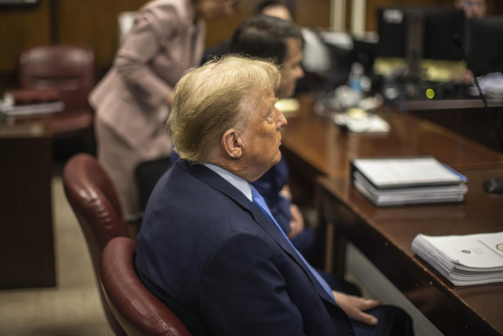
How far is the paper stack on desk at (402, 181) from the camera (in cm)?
176.0
